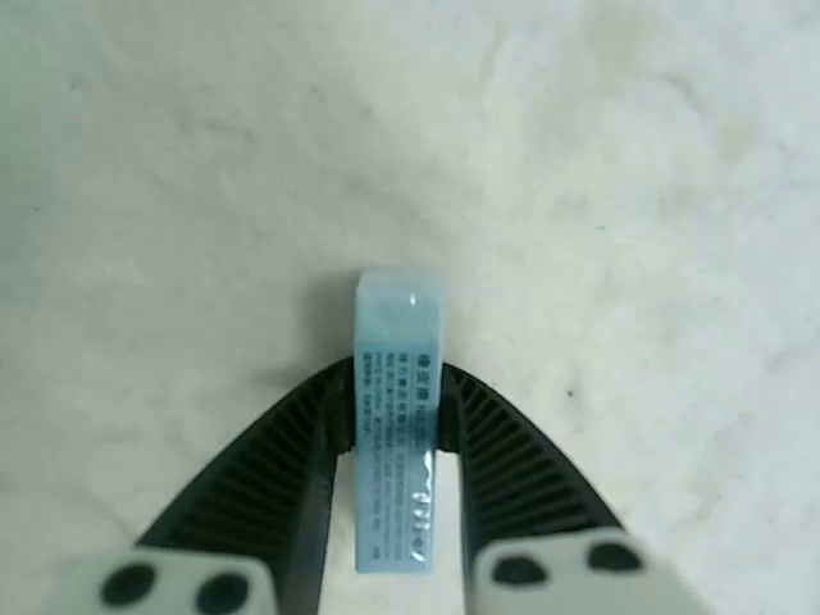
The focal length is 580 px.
[request] For a two-finger grasp, how wide is the light-blue eraser at x=399, y=442?
[reply] 1.6 centimeters
[request] What's the camera depth reading for the light-blue eraser at x=399, y=442?
[reply] 11.6 centimeters
[request] Give me a length estimate for the light-blue eraser at x=399, y=442.
[reply] 6.5 centimeters
